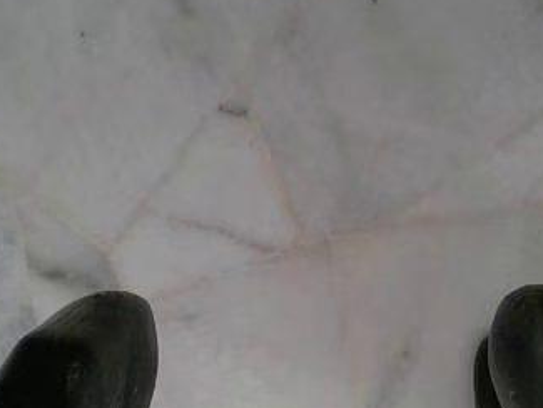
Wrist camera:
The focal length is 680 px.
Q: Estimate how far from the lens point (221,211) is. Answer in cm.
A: 72.7
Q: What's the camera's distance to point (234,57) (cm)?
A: 75.2
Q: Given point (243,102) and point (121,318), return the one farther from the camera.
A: point (243,102)
